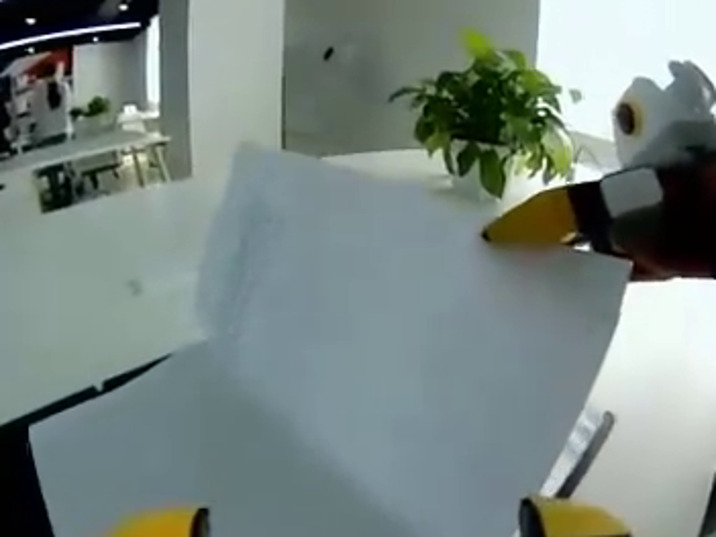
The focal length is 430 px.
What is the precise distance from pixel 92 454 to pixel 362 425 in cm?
19.5

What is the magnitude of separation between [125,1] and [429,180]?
6692mm

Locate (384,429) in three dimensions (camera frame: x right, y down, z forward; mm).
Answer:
(15, 92, 235)

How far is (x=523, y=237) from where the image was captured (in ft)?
0.682

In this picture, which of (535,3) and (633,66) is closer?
(633,66)

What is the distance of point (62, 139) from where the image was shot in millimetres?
3347

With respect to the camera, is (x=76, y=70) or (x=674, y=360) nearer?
(x=674, y=360)

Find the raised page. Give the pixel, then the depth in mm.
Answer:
(396,356), 239 mm

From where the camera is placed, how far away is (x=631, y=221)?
18.9 cm

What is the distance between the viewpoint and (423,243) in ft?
0.793

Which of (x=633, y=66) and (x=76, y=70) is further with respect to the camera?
(x=76, y=70)

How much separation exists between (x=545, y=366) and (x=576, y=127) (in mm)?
2477

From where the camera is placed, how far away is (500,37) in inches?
91.87

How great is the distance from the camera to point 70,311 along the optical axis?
42.5cm

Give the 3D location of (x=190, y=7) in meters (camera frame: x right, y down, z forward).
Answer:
(-1.060, -1.701, 2.242)

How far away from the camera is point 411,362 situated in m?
0.233

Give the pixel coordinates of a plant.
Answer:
(496, 123)

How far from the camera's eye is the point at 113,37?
533.9 cm

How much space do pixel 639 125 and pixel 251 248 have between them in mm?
296
